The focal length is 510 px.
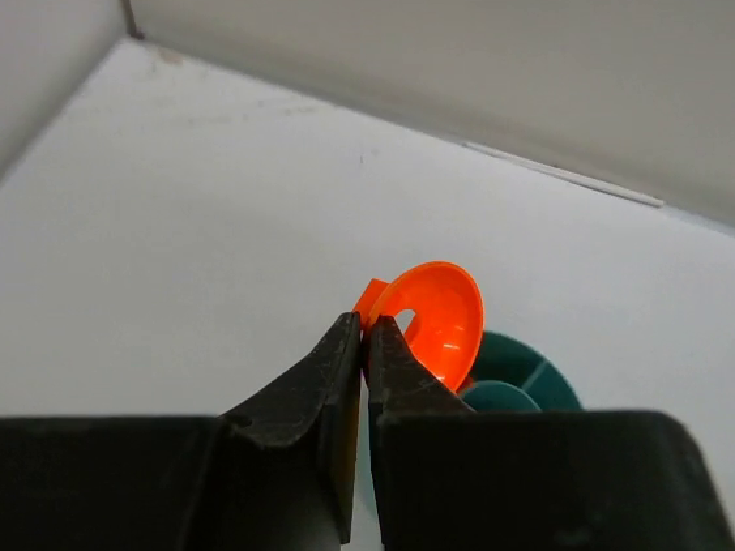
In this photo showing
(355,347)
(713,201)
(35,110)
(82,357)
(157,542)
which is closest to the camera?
(157,542)

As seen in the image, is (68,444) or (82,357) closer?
(68,444)

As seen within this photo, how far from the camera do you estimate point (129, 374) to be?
0.397 m

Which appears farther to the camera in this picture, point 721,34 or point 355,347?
point 721,34

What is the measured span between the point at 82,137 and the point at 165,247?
0.149 metres

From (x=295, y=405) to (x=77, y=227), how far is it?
0.440m

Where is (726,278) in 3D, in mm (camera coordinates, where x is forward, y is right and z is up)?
(525, 382, -3)

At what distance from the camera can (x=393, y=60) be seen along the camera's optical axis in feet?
1.750

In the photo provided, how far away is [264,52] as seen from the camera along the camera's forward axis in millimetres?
570

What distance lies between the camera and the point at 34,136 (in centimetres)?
49.2

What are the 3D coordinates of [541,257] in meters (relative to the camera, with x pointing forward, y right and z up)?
(0.502, 0.173, 0.018)

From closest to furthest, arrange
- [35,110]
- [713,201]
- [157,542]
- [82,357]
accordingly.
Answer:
[157,542]
[82,357]
[35,110]
[713,201]

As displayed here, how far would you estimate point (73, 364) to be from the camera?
0.394 m

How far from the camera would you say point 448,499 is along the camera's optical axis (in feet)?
0.099

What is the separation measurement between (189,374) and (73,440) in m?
0.394

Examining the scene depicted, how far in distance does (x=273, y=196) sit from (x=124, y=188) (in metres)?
0.134

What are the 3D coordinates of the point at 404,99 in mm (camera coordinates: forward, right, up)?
(571, 41, 198)

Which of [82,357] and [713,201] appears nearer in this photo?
[82,357]

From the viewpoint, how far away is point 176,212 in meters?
0.468

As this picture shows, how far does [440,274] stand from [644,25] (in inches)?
15.95

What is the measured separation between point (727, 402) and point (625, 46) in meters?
0.340

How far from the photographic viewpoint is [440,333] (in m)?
0.164

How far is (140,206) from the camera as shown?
0.465 metres
